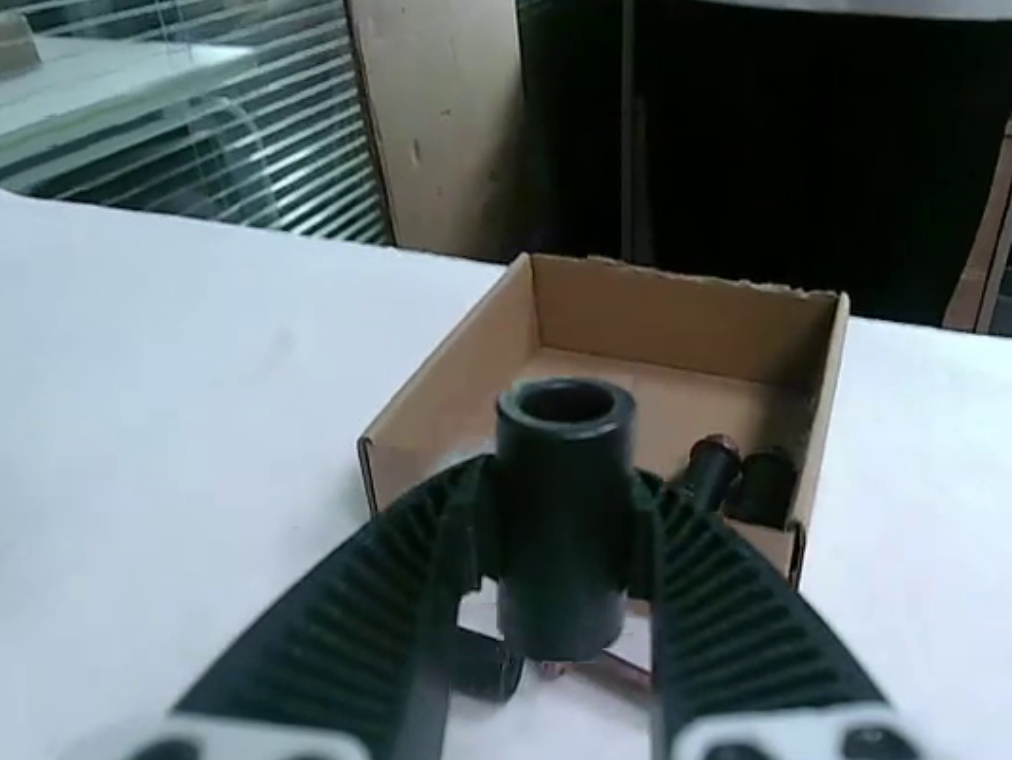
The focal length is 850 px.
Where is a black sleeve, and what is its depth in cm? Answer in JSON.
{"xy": [567, 476], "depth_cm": 12.7}
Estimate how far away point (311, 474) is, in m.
0.36
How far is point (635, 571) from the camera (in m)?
0.14
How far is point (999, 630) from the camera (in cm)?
28.2
